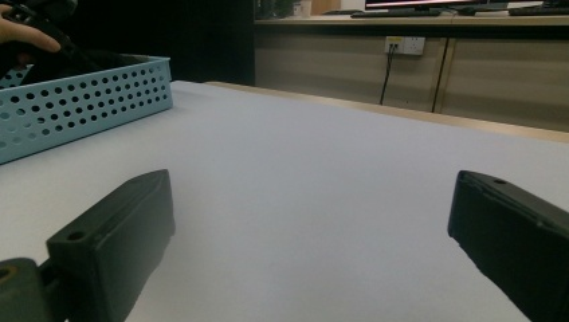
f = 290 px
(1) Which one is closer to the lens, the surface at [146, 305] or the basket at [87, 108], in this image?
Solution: the surface at [146, 305]
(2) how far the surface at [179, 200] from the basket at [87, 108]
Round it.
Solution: ~0.25 meters
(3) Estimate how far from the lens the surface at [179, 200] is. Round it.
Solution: ~0.27 meters
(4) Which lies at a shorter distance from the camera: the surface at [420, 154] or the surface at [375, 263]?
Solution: the surface at [375, 263]
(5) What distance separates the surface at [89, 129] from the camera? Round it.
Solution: ~0.41 meters
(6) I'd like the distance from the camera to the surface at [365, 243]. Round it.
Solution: ~0.21 meters
